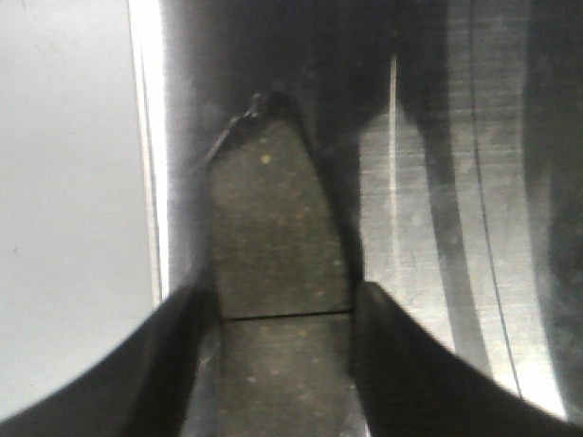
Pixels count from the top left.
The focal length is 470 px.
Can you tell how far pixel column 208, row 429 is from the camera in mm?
126
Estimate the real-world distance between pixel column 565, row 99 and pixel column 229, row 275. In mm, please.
96
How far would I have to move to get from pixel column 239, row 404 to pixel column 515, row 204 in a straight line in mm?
90
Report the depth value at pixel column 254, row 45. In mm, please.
111
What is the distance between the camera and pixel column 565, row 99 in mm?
121
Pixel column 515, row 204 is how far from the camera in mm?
127
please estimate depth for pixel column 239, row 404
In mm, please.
124
